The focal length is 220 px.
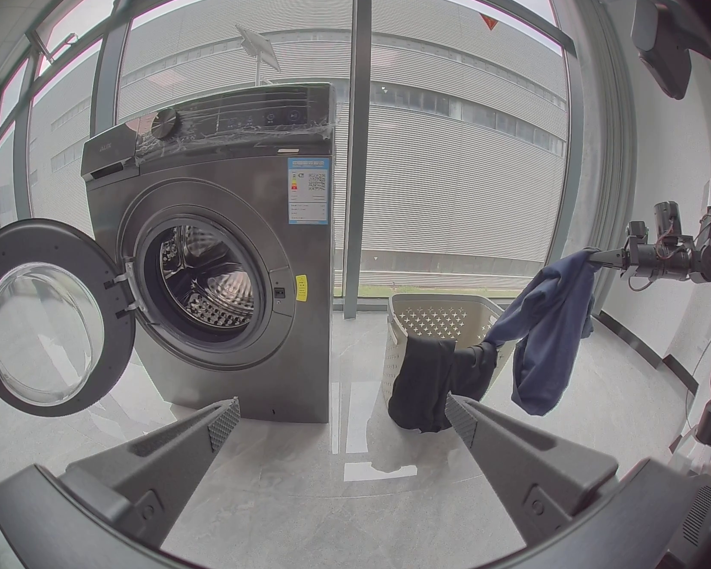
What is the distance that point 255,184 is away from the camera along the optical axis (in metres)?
0.325

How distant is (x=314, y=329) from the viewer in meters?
0.451

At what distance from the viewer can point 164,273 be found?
1.492ft

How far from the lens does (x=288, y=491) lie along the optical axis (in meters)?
0.415

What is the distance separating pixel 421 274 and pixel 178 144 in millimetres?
1242

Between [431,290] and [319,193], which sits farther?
[431,290]

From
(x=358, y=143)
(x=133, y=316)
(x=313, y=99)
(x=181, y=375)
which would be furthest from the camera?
(x=358, y=143)

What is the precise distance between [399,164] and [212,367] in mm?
1119

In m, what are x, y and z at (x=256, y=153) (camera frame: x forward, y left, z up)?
(0.304, 0.153, 0.211)

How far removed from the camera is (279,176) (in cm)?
32.4

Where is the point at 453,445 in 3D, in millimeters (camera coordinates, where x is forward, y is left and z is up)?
(562, -309, -489)

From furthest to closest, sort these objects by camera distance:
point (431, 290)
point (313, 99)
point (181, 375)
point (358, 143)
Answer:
point (431, 290) > point (358, 143) > point (181, 375) > point (313, 99)

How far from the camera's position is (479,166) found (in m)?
1.032

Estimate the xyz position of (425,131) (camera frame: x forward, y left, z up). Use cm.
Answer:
(93.6, -35.0, 74.0)

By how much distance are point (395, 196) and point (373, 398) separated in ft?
3.026

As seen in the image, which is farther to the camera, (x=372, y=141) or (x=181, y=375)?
(x=372, y=141)

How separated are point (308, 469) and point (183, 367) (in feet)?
1.447

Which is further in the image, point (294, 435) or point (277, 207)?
point (294, 435)

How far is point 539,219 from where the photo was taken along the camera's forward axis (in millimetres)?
1217

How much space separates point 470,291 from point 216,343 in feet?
4.701

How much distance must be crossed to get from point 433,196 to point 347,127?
543 millimetres

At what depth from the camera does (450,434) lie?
60.1cm

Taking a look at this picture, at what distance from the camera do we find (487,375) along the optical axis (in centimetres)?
49.8
